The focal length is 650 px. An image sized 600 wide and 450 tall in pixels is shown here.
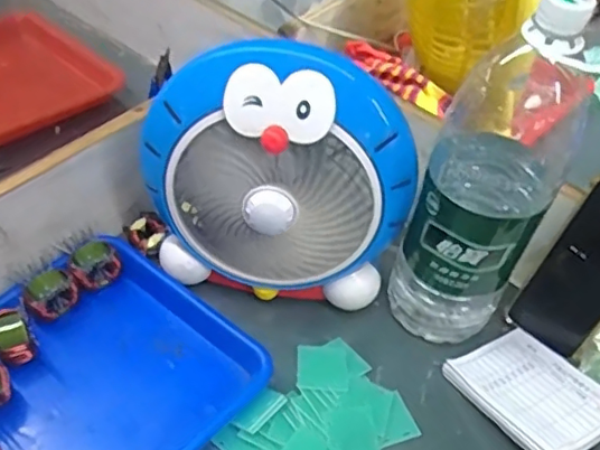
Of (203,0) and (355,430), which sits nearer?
(355,430)

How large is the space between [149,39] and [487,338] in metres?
0.632

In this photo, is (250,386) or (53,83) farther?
(53,83)

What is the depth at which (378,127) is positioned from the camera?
535 millimetres

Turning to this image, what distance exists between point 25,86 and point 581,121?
788 millimetres

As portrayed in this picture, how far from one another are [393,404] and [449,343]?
0.091m

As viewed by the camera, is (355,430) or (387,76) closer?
(355,430)

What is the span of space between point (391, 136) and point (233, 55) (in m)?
0.139

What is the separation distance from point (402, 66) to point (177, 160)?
0.333 metres

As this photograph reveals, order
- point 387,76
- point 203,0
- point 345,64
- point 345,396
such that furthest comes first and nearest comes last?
point 203,0, point 387,76, point 345,396, point 345,64

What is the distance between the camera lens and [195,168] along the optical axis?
1.824ft

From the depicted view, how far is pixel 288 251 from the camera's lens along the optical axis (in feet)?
2.019

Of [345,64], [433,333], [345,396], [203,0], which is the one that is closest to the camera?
[345,64]

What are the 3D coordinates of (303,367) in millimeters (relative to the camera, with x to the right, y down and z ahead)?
(4, 133, 588)

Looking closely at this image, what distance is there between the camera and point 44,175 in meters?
0.579

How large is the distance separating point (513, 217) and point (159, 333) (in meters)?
0.330

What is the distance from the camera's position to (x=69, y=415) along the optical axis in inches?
21.25

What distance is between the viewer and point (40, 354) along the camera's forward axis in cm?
57.4

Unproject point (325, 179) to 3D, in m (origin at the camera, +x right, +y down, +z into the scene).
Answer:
(0.025, -0.044, 0.672)

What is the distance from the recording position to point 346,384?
22.87 inches

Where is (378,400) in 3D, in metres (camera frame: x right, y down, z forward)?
(0.072, 0.160, 0.578)

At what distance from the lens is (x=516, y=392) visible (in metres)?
0.577

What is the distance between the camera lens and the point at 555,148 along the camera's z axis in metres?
0.976
